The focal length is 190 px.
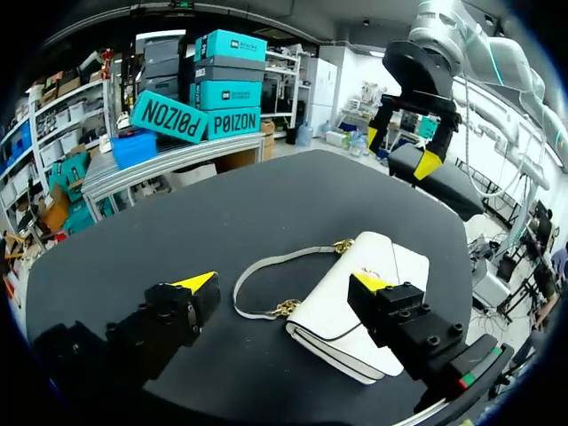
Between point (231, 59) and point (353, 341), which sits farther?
point (231, 59)

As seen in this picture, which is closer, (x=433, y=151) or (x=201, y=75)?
(x=433, y=151)

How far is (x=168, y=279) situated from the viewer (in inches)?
8.80

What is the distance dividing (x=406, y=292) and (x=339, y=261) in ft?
0.576

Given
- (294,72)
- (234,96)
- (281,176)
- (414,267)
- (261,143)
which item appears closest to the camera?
(414,267)

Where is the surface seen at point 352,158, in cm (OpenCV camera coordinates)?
(139.8, -106.4, 352.5)

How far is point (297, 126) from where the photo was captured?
3783 millimetres

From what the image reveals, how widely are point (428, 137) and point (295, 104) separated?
3.293 m

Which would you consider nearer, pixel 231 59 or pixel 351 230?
pixel 351 230

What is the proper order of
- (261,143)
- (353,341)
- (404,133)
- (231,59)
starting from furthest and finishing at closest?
(404,133) → (261,143) → (231,59) → (353,341)

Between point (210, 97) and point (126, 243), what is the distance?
2.493 ft

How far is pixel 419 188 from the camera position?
924 mm

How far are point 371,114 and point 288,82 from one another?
239.5cm

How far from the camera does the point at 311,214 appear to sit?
1.280 feet

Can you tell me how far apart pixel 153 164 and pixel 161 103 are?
0.255 metres

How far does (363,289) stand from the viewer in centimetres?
8.8

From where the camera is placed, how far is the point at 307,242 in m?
0.321

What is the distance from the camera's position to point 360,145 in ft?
11.567

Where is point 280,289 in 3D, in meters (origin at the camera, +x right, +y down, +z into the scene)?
(-0.005, 0.107, 0.241)

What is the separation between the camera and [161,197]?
0.385 metres

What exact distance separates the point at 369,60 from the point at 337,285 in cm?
593.4

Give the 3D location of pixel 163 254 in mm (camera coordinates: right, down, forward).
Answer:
(-198, 71, 259)

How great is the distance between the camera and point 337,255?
30.3cm
